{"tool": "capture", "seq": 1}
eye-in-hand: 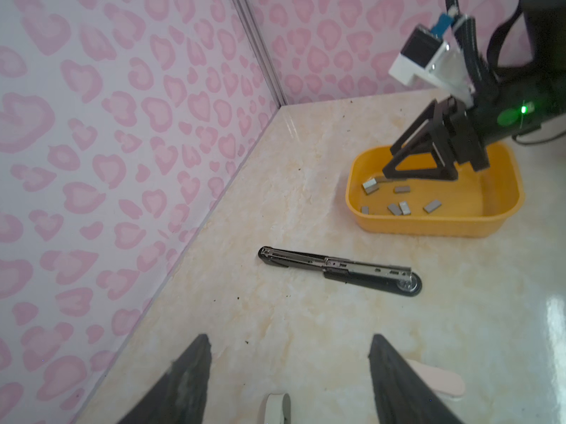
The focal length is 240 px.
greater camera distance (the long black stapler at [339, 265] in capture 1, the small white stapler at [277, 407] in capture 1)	the long black stapler
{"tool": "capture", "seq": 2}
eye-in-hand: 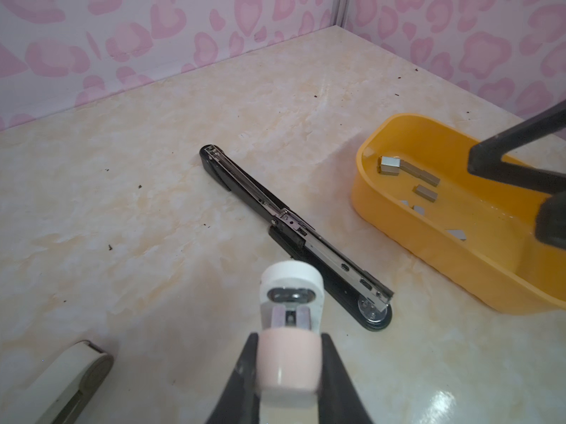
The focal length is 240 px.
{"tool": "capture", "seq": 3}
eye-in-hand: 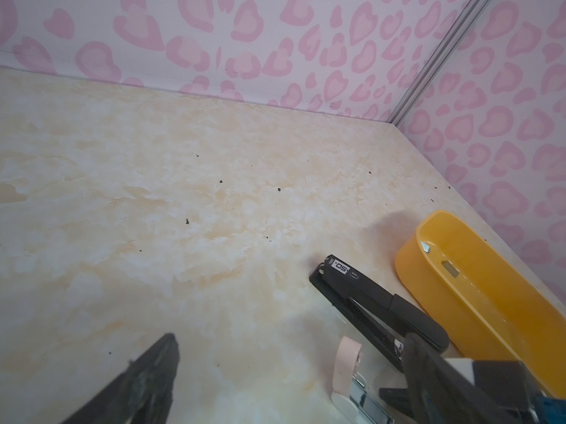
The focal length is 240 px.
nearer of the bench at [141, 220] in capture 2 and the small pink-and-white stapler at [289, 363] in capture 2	the small pink-and-white stapler
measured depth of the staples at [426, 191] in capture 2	13 inches
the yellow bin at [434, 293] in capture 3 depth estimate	12 inches
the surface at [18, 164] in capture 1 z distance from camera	15 inches
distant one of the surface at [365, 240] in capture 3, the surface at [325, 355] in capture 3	the surface at [365, 240] in capture 3
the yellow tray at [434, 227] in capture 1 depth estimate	14 inches
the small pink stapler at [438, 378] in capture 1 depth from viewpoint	10 inches
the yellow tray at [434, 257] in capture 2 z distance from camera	10 inches
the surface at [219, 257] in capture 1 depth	22 inches
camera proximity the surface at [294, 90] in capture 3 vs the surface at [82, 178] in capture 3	the surface at [82, 178] in capture 3
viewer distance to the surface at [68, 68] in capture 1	17 inches
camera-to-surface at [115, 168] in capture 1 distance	20 inches
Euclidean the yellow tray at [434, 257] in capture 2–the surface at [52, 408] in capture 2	13 inches
